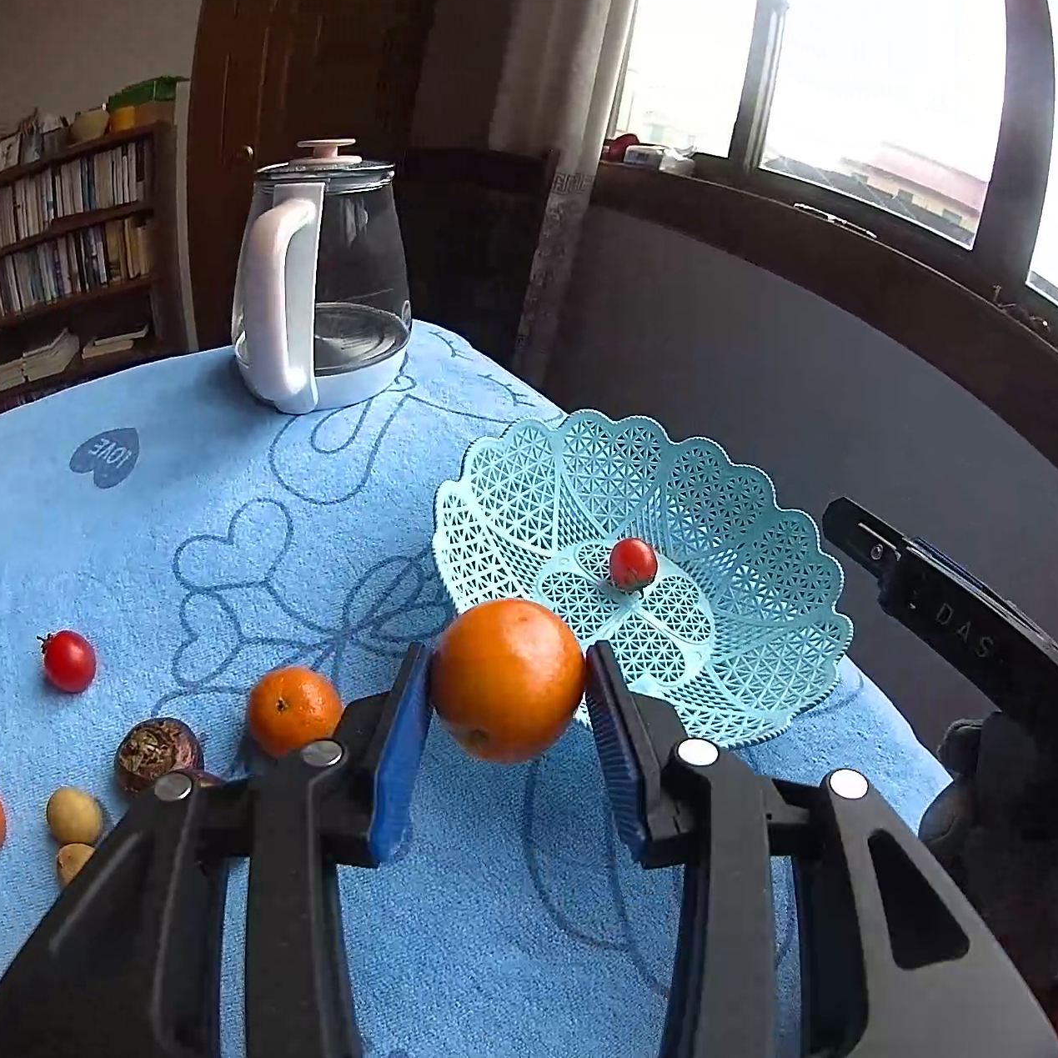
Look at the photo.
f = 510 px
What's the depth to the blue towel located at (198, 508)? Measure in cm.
approximately 26.9 cm
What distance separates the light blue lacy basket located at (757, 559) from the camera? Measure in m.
approximately 0.278 m
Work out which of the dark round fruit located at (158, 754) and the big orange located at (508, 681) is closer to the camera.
the big orange
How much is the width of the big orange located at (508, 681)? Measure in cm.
approximately 3.6 cm
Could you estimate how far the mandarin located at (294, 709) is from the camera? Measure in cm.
approximately 17.0 cm
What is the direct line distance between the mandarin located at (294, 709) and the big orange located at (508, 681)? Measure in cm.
approximately 10.9 cm
